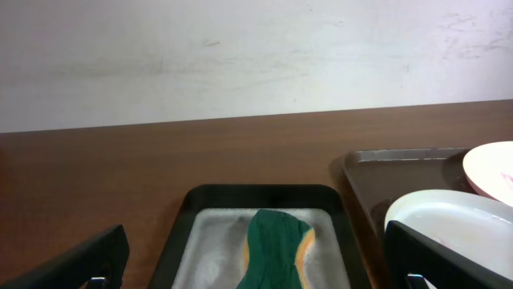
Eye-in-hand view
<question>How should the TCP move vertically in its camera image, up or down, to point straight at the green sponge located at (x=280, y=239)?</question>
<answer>down</answer>
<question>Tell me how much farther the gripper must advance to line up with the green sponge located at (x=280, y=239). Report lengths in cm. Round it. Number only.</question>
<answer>13</answer>
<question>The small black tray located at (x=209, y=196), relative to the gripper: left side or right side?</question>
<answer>left</answer>
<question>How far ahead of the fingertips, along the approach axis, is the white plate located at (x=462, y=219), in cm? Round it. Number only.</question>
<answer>17</answer>
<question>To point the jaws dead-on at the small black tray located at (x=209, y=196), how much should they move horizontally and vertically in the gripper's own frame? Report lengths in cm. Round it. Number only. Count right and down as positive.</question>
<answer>-6, 14</answer>
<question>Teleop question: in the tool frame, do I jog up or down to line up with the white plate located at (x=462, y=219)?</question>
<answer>down</answer>
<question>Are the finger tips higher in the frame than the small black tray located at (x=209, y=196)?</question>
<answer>no</answer>
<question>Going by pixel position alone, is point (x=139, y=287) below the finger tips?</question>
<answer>yes</answer>
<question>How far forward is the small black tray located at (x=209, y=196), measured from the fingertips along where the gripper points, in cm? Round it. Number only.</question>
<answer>21</answer>
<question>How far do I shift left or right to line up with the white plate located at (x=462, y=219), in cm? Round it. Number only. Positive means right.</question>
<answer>25</answer>
